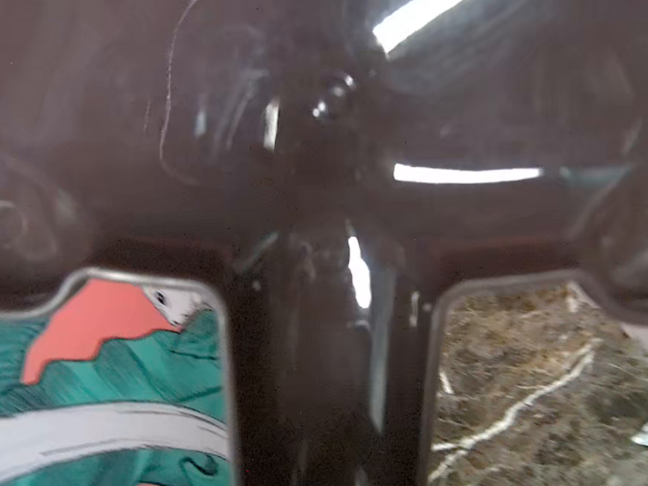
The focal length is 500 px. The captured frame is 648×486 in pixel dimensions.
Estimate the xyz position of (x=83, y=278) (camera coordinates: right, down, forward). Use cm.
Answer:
(-3.6, 0.5, 7.5)

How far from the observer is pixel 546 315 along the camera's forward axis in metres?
0.480

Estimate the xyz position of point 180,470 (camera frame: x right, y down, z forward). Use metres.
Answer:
(-0.138, 0.206, 0.470)

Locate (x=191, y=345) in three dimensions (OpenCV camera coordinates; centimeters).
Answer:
(-14.8, 10.9, 55.5)

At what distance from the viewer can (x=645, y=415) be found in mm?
392

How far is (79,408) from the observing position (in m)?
0.431

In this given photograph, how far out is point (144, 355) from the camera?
50.7 cm

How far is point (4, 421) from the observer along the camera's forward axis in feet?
1.259

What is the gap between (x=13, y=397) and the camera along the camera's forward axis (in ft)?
1.307

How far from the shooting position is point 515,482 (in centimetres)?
44.2

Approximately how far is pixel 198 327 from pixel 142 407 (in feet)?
0.397

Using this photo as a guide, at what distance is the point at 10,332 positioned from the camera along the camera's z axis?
42.4 cm

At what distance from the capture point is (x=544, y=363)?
46.4 centimetres
